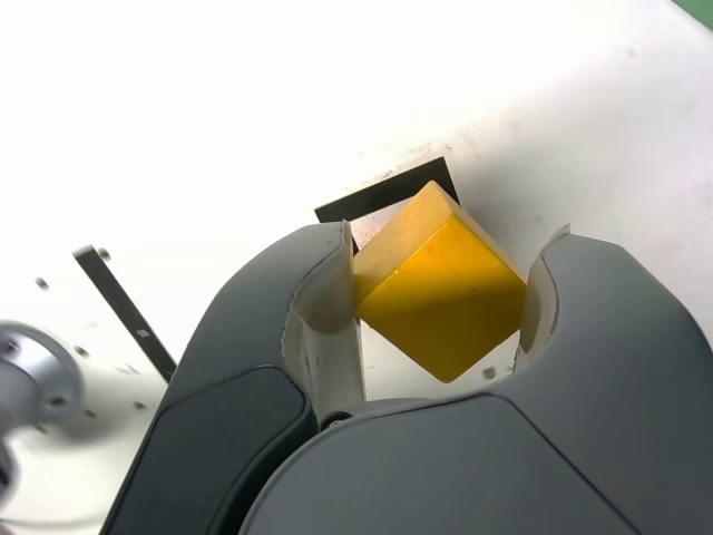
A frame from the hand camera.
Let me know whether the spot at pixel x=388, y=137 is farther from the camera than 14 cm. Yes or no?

yes

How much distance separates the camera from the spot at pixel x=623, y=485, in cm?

approximately 5.1 cm

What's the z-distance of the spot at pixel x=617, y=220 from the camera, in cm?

approximately 30.6 cm

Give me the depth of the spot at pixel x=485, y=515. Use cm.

approximately 4.9 cm

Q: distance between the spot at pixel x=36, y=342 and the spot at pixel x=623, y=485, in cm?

approximately 43.3 cm

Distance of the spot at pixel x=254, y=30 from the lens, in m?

approximately 0.269 m

